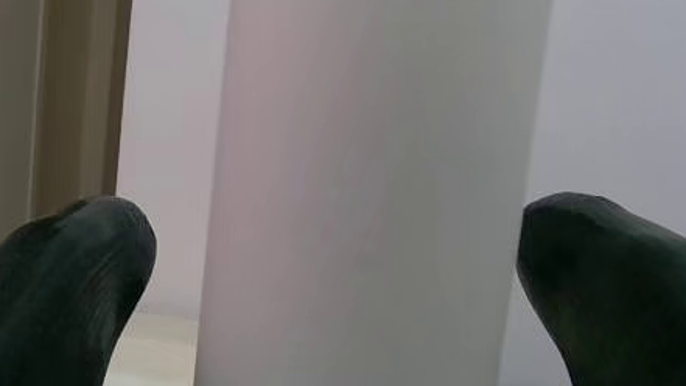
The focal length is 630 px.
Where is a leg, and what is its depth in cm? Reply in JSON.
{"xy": [377, 167], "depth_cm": 7.1}
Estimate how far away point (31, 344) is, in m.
0.062
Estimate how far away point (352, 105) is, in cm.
7.0
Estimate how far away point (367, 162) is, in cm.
7.1
